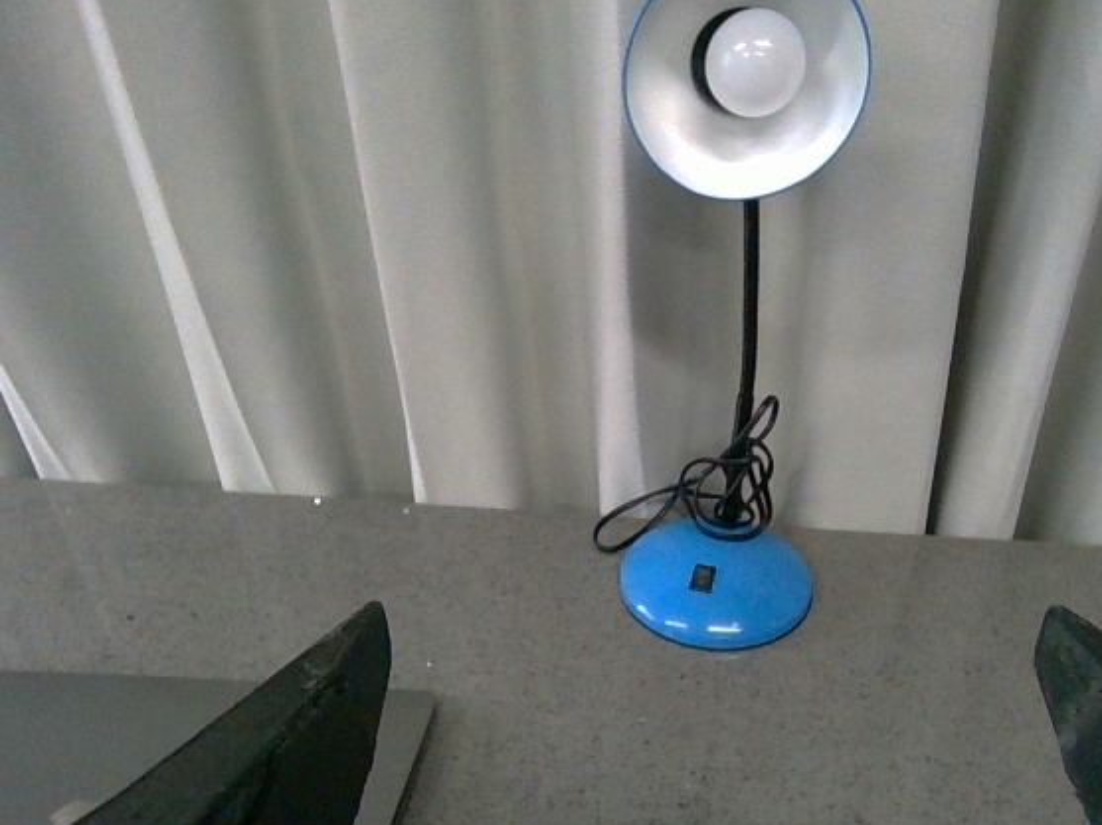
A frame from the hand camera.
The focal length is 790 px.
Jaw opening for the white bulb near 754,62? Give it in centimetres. Around 4.6 centimetres
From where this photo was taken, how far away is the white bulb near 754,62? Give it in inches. Around 14.5 inches
